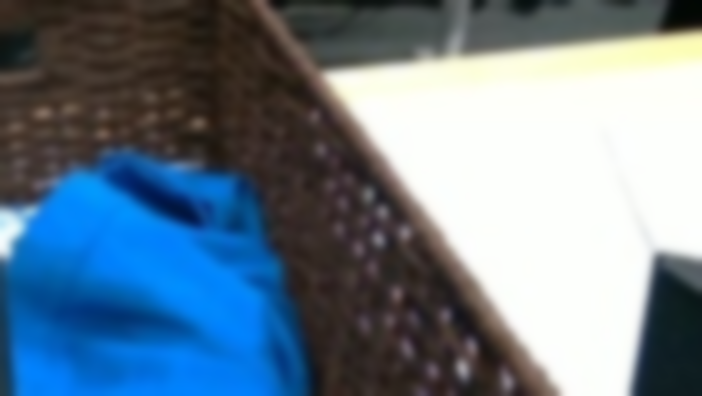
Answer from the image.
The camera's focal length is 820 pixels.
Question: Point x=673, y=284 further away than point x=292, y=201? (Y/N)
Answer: N

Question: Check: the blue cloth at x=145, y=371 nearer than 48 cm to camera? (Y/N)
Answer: Y

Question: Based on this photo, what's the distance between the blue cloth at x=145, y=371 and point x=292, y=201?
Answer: Measured point to point, the blue cloth at x=145, y=371 and point x=292, y=201 are 11.2 cm apart.

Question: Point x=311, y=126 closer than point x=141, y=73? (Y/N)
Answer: Y

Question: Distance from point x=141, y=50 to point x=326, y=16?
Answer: The real-world distance between point x=326, y=16 and point x=141, y=50 is approximately 195.7 cm.

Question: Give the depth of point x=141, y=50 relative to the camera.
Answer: The range from the camera to point x=141, y=50 is 38.1 cm.

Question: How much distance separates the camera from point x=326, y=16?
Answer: From where the picture was taken, point x=326, y=16 is about 229.1 cm away.

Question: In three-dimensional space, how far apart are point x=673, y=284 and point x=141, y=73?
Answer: A string stretched from point x=673, y=284 to point x=141, y=73 would measure 32.9 cm.

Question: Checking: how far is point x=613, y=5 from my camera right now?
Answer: Point x=613, y=5 appears at a camera distance of 262.2 cm.

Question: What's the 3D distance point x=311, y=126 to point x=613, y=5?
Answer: distance from point x=311, y=126 to point x=613, y=5 is roughly 253.0 cm

